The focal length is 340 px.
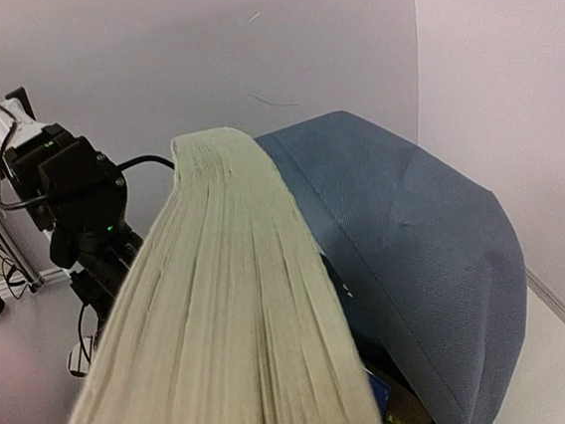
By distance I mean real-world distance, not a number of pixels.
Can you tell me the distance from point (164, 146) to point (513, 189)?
2.326 feet

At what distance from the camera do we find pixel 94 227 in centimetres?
19.7

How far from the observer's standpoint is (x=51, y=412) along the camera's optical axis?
43.8cm

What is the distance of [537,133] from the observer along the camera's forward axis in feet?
1.54

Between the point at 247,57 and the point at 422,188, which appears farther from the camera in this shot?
the point at 247,57

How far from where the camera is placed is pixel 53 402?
45.6 cm

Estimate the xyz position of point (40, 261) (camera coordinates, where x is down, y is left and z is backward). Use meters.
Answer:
(0.125, 0.606, -0.706)

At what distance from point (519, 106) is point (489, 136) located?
10.9 cm

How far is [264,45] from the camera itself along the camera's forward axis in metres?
0.62

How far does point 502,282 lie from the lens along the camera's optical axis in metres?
0.17

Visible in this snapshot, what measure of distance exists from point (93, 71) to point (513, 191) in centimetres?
84.1

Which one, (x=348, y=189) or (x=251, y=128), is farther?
(x=251, y=128)

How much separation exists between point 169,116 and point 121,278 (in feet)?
1.54

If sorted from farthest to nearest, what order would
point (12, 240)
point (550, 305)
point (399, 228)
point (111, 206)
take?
1. point (12, 240)
2. point (550, 305)
3. point (111, 206)
4. point (399, 228)

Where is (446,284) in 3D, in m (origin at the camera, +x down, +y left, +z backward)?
(0.037, -0.085, -0.161)

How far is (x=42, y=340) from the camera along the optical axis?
1.883 ft

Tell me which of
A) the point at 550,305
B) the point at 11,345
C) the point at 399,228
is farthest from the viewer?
the point at 11,345

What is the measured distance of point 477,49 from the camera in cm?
53.9

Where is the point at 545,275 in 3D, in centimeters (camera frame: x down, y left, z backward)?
(12.2, -50.8, -52.1)

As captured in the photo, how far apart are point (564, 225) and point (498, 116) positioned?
0.24 m

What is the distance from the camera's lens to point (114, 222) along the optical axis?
0.20 meters

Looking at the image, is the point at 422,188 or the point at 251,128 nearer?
the point at 422,188

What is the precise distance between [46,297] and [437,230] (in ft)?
2.81
